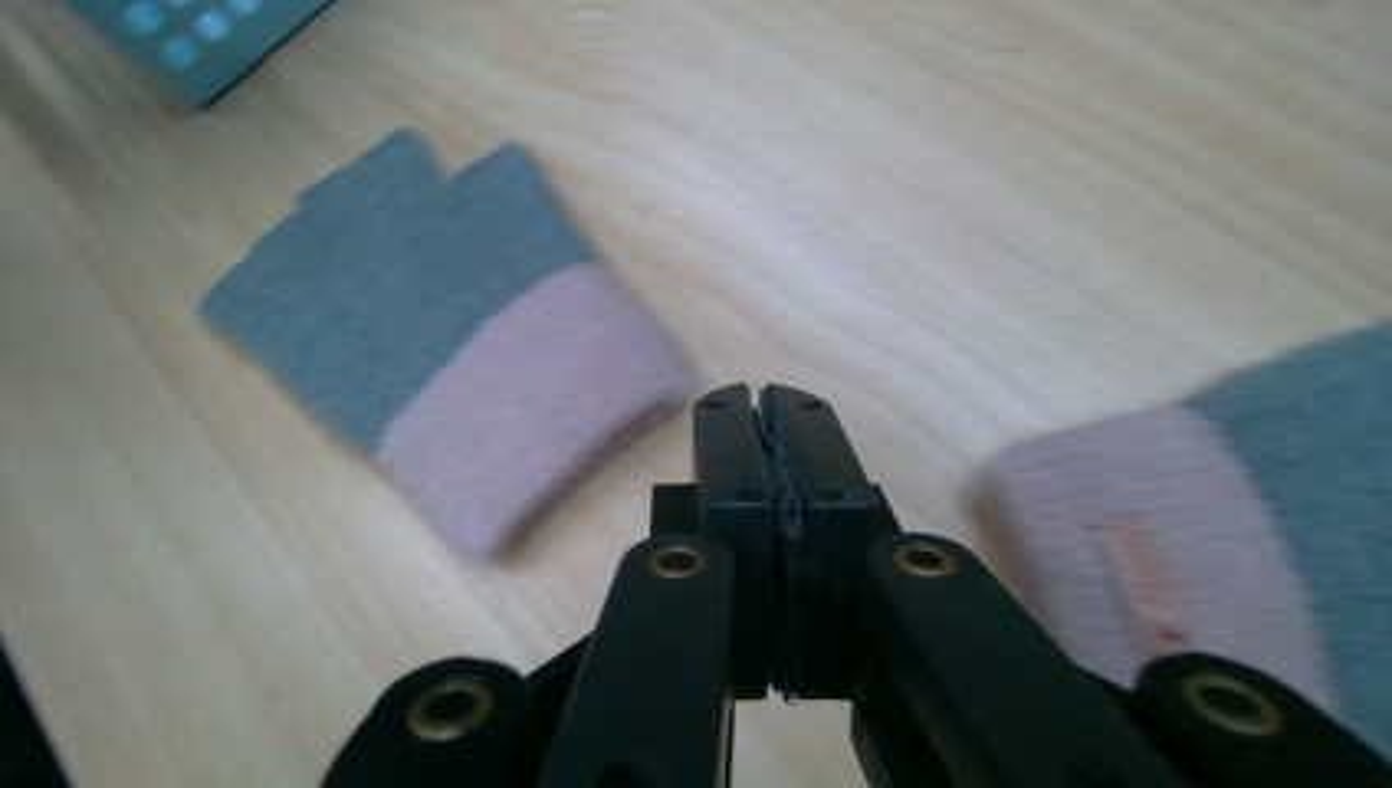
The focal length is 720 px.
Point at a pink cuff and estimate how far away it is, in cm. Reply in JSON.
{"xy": [444, 372], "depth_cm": 20.6}
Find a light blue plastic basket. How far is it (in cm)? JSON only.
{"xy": [198, 34], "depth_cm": 25.8}
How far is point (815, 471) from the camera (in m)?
0.08
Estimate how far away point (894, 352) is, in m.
0.20
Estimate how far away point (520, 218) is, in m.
0.23
